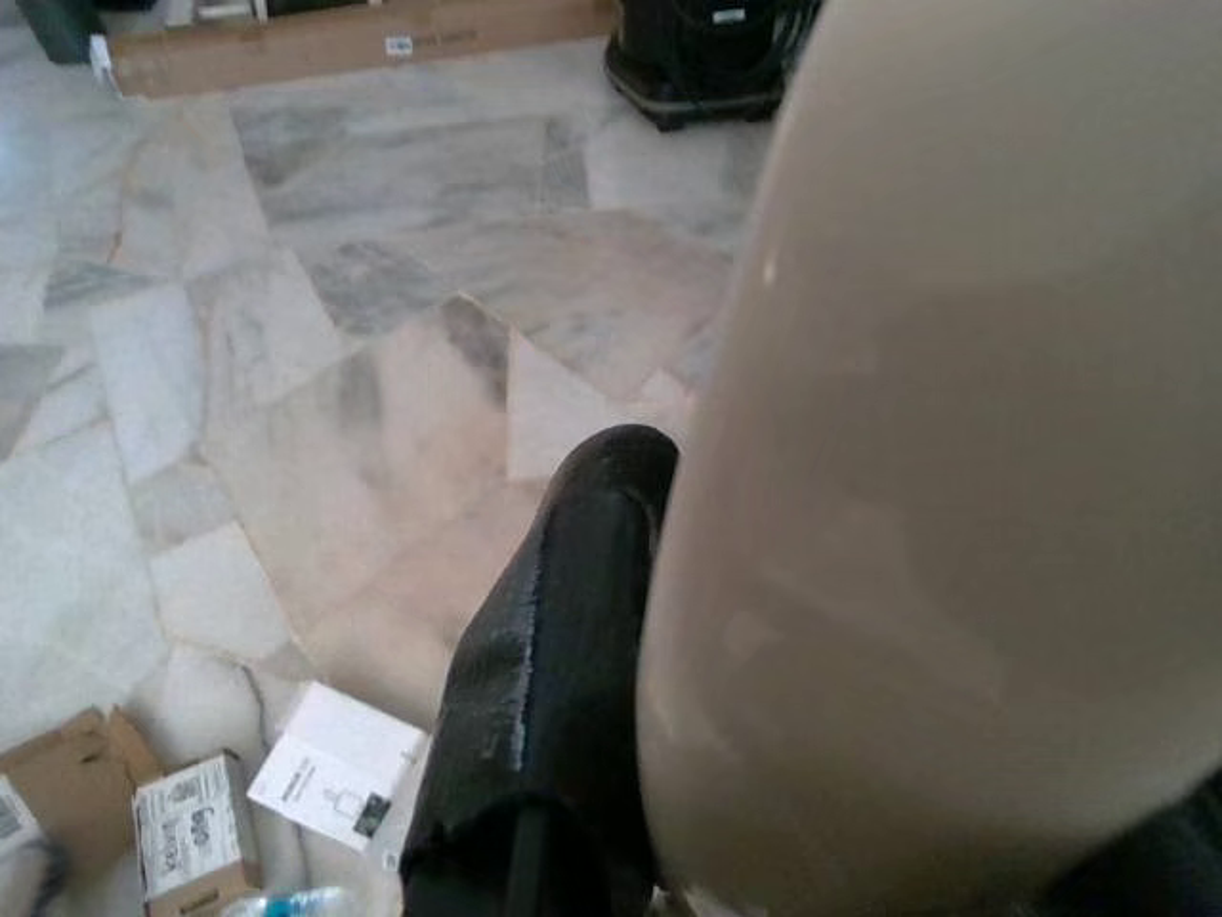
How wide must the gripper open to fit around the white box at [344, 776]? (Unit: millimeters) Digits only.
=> 119
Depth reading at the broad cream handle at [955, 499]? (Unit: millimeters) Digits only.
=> 53
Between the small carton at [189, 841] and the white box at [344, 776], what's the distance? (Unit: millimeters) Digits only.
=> 129
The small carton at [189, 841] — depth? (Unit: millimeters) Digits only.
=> 642
